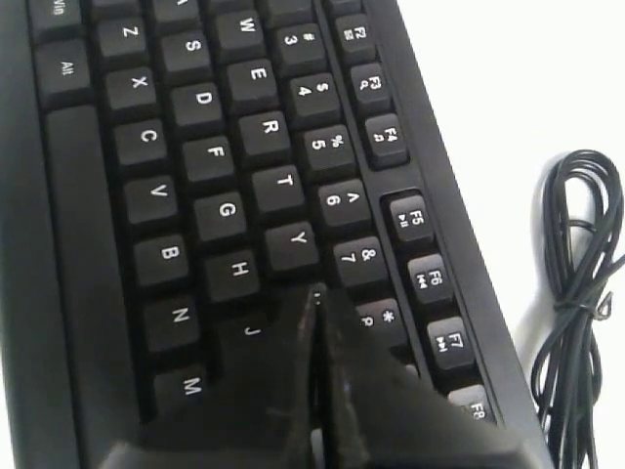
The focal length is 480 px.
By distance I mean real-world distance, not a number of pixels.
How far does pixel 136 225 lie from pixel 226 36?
68mm

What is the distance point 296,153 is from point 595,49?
13.7 centimetres

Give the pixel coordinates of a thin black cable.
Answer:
[580,294]

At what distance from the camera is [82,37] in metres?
0.157

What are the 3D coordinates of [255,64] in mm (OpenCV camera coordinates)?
(-18, -49, 157)

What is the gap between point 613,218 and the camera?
172 millimetres

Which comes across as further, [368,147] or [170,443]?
[368,147]

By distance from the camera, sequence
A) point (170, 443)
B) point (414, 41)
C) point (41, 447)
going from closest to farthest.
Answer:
point (170, 443)
point (41, 447)
point (414, 41)

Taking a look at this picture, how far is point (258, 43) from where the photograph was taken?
160 millimetres

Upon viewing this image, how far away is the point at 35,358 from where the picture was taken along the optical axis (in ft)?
0.441

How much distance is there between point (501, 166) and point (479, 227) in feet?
0.084

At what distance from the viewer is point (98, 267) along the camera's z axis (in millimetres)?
139

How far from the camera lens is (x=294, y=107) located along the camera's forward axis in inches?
6.09

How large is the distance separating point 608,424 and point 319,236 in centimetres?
11.5

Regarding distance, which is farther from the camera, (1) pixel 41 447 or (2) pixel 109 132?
(2) pixel 109 132

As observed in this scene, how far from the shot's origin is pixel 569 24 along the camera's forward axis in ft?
0.649

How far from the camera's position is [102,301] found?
0.136 meters

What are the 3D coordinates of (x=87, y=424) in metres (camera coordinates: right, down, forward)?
(-0.059, 0.055, 0.129)
